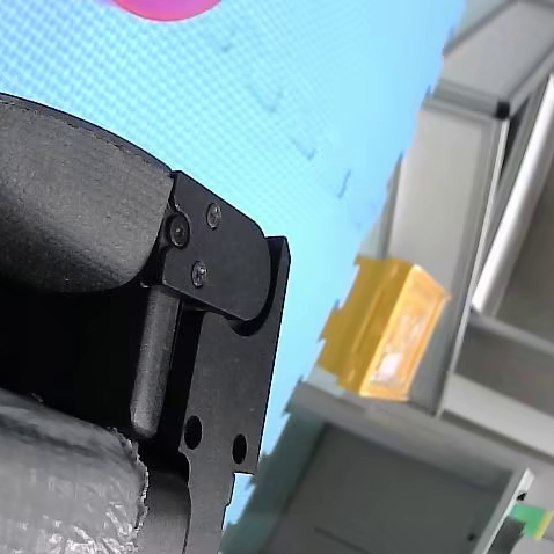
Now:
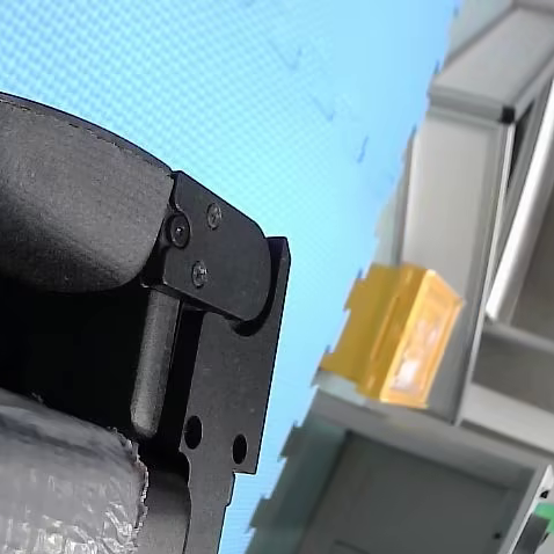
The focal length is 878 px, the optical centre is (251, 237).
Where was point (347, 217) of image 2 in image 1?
[325, 250]
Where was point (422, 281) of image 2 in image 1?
[407, 275]
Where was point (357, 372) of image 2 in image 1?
[338, 365]
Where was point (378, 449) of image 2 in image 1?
[356, 441]
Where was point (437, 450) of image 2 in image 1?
[415, 447]
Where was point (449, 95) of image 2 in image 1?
[445, 88]
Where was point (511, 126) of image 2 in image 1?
[506, 122]
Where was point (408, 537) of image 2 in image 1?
[383, 531]
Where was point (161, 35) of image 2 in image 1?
[128, 93]
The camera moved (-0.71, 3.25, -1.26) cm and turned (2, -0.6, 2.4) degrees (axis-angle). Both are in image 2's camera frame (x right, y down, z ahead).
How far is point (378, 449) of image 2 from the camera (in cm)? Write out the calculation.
In image 1: (356, 441)
Lens distortion: too large to triangulate
Estimated depth ≈ 169.9 cm
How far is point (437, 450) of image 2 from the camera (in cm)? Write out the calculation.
In image 1: (415, 447)
Lens distortion: too large to triangulate
Estimated depth ≈ 150.7 cm
